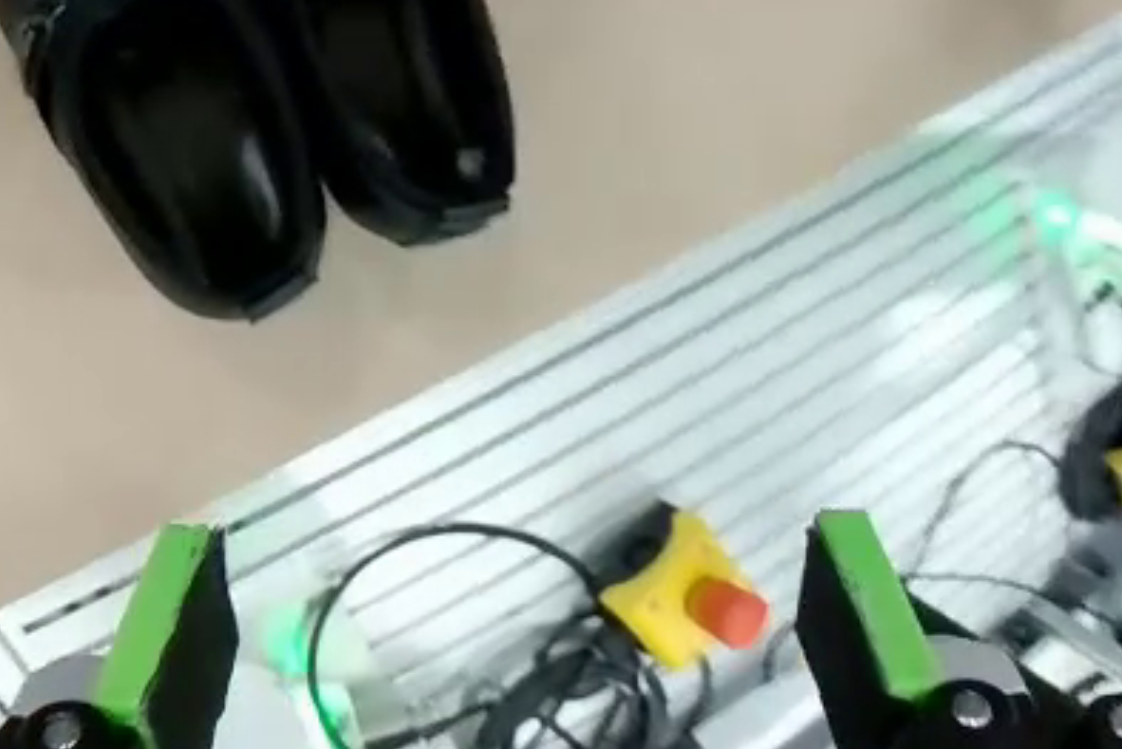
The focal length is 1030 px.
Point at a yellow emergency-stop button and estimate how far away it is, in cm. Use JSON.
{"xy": [682, 590], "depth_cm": 61.8}
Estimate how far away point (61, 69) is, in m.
0.282
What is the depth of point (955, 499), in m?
0.794
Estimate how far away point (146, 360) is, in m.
0.401
